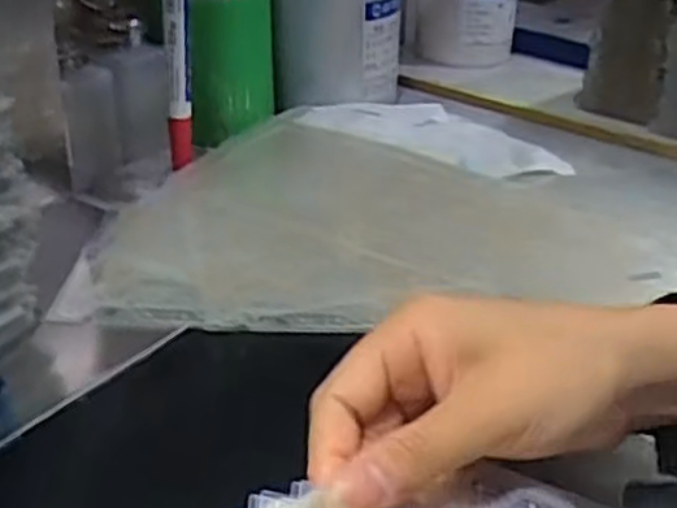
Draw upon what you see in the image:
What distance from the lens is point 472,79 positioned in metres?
0.873

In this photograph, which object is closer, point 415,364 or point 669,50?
point 415,364

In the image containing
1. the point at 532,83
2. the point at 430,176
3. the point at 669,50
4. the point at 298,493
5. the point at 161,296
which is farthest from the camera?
the point at 532,83

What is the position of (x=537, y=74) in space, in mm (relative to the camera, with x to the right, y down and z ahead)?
(198, -178, 866)

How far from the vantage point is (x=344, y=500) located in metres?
0.265

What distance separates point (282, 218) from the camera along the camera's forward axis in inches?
21.63

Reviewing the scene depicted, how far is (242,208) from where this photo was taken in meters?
0.551

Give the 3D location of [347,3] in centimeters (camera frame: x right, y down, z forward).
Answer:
(0.7, -19.7, 68.7)

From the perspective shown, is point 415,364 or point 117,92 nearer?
point 415,364

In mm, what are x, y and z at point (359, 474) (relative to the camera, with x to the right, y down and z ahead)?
(6, 67, 270)

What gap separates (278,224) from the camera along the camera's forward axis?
54.4 centimetres

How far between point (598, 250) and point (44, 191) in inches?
13.92

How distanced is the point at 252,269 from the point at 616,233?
228 mm

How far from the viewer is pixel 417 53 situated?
0.911 metres

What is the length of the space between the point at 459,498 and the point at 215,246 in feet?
0.875

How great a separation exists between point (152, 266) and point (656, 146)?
413 millimetres

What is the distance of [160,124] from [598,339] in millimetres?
424

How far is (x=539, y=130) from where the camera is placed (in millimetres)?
709

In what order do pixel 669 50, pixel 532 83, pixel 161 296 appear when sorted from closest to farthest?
1. pixel 161 296
2. pixel 669 50
3. pixel 532 83

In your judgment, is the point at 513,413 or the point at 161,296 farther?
the point at 161,296

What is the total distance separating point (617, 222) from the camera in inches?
22.09

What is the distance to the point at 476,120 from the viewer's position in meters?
0.741

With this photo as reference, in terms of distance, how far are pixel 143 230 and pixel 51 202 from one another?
0.084 meters
